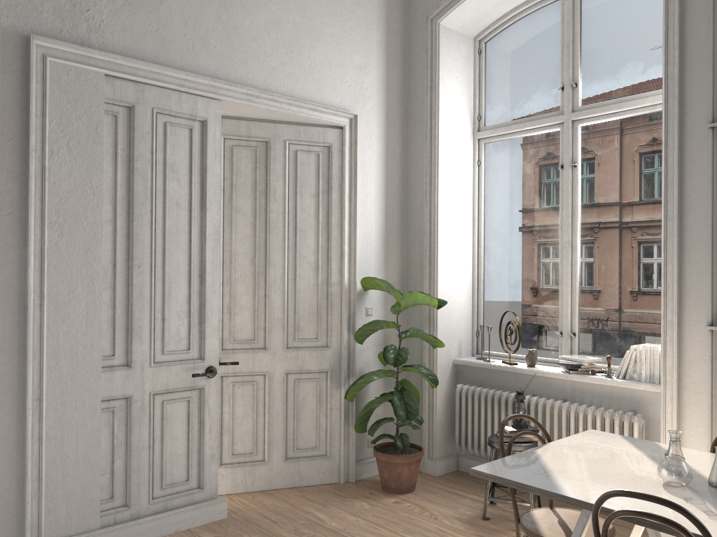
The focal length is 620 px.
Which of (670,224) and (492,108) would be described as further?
(492,108)

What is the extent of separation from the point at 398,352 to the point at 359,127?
184cm

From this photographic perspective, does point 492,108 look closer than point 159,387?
No

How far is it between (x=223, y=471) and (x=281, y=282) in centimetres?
147

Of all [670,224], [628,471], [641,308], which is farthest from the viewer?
[641,308]

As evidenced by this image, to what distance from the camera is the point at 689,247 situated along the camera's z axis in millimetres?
3676

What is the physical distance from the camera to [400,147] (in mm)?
5336

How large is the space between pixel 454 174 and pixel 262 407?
2.48 m

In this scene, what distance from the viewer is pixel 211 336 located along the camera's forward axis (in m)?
4.15

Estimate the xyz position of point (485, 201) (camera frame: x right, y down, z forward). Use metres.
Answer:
(1.10, -0.63, 5.38)

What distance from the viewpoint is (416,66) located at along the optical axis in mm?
5309

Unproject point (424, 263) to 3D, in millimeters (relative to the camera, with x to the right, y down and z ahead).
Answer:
(550, -82, 5161)

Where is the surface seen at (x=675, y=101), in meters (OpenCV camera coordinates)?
(1.89, -1.03, 3.71)

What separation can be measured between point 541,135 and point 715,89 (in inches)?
60.0

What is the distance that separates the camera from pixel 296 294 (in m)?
4.80

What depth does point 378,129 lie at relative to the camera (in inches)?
203

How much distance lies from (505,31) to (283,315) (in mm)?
3029

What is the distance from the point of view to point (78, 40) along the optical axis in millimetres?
3556

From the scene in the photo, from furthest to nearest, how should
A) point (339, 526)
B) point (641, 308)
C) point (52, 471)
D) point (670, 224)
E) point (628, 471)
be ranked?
point (641, 308) > point (339, 526) > point (670, 224) > point (52, 471) > point (628, 471)

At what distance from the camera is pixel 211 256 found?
4.15 metres

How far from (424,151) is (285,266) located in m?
1.53

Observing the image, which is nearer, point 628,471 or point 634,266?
point 628,471

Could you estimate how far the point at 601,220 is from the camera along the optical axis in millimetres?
4610
